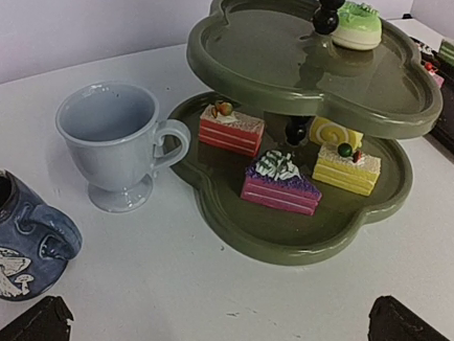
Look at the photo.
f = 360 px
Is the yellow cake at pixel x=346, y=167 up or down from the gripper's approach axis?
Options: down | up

down

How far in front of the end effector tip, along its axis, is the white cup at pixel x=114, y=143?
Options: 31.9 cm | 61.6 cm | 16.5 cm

16.5 cm

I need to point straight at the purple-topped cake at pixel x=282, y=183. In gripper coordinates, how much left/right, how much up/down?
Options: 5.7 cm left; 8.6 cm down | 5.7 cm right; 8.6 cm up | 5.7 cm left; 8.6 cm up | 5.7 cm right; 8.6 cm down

5.7 cm right; 8.6 cm down

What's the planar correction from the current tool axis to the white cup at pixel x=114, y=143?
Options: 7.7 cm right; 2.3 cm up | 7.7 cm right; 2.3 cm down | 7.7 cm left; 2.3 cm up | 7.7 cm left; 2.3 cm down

7.7 cm left; 2.3 cm down

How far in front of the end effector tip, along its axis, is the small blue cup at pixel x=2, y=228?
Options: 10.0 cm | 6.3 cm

10.0 cm

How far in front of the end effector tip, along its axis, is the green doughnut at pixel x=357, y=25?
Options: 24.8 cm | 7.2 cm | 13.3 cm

24.8 cm

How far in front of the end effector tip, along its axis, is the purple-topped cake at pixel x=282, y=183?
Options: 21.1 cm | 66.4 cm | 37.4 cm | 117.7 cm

21.1 cm

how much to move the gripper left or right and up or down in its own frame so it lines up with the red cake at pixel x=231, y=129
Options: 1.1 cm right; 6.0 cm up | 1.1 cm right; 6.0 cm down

1.1 cm right; 6.0 cm down

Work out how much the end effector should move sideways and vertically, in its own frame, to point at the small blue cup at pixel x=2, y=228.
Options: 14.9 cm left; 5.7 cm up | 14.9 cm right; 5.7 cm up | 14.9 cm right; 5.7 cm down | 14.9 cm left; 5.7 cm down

14.9 cm left; 5.7 cm down

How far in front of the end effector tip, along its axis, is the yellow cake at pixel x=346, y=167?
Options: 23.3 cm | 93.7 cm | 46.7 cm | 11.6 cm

23.3 cm

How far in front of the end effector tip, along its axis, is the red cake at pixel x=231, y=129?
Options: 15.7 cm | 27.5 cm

27.5 cm

